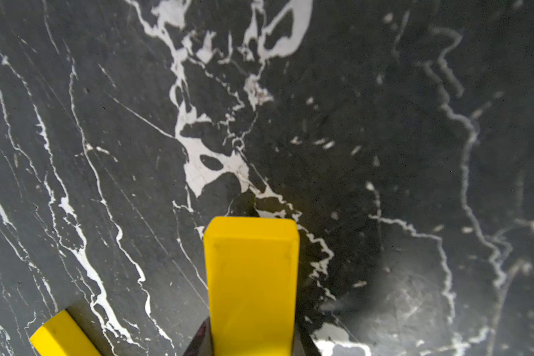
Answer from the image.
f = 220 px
End effector frame, image vertical: up or down toward the short yellow block @ (251, 277)? Reply in plain English.
=> Aiming the end effector at the short yellow block @ (251, 277) requires, in the camera image, a move up.
